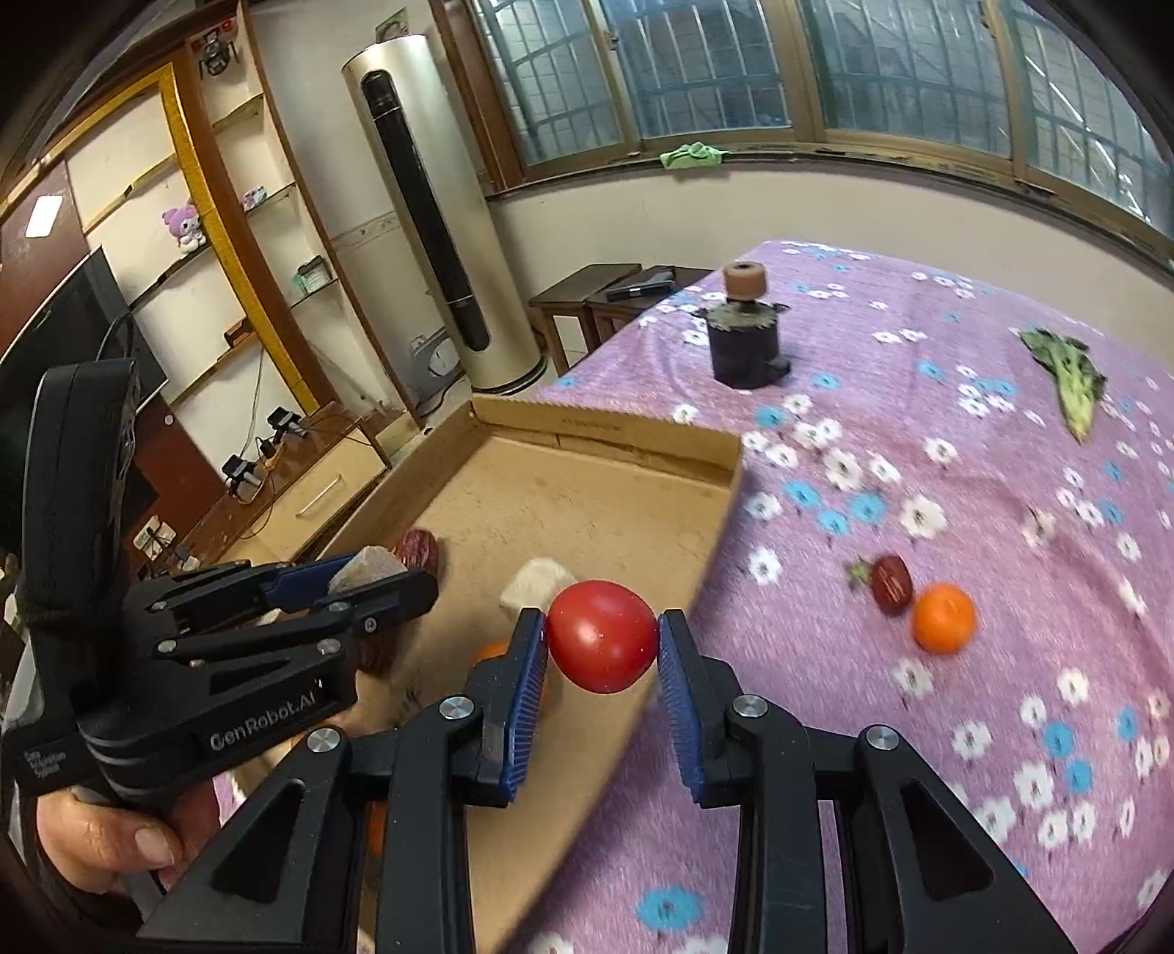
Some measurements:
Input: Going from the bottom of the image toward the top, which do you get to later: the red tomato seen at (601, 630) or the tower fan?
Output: the tower fan
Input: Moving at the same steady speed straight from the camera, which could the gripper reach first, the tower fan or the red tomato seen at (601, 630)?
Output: the red tomato
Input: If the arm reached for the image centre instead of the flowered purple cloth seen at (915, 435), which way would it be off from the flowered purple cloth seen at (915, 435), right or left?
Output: left
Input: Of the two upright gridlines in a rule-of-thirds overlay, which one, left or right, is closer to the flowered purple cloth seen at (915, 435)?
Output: right
